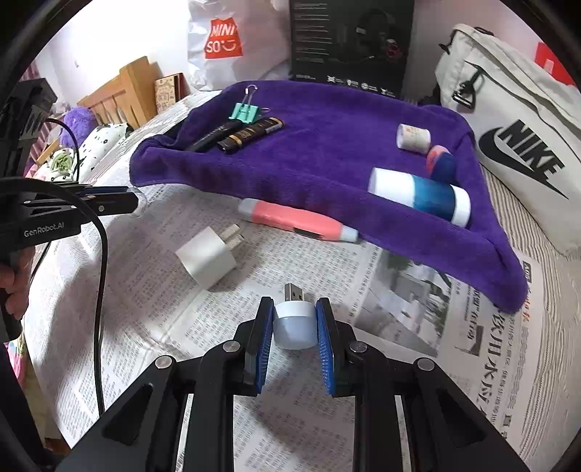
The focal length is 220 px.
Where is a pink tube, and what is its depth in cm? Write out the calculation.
Pixel: (291, 222)
Edges: (238, 206), (358, 236)
Span in the image = √((358 − 238)² + (236 − 206)²) = 124 px
Actual span ≈ 9.0 cm
Distance = focal length × actual span ÷ span in the image = 220 × 9.0 ÷ 124 = 16.0 cm
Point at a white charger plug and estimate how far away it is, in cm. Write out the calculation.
Pixel: (207, 260)
Edges: (199, 232), (230, 270)
Span in the image = √((230 − 199)² + (270 − 232)²) = 49 px
Actual span ≈ 3.1 cm
Distance = focal length × actual span ÷ span in the image = 220 × 3.1 ÷ 49 = 13.9 cm
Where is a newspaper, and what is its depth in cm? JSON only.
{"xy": [399, 291], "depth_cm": 13.5}
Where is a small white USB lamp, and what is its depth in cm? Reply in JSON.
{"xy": [293, 325], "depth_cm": 10.3}
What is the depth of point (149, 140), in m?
0.190
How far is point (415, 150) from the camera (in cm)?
20.3
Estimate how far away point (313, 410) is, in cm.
9.6
